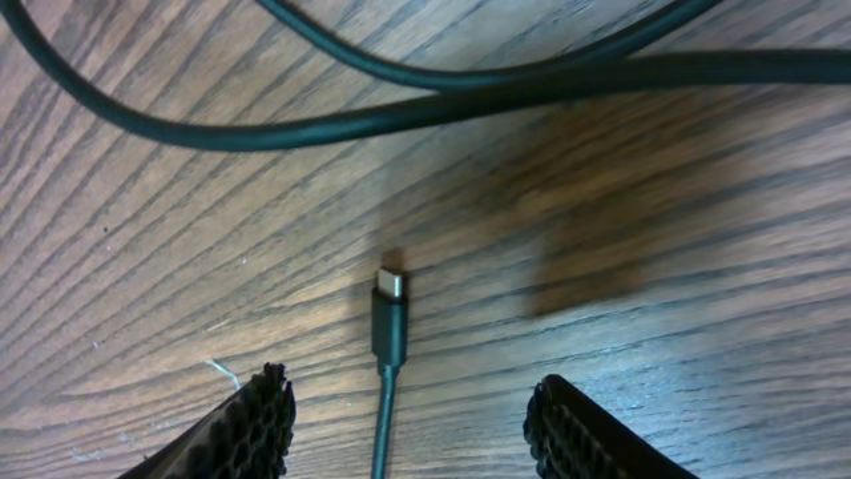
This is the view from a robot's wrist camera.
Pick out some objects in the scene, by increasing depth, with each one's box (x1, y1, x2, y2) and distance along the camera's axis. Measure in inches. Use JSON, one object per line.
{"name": "black USB cable", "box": [0, 0, 851, 152], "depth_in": 3.5}
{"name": "black USB cable", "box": [371, 267, 407, 479], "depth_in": 4.9}

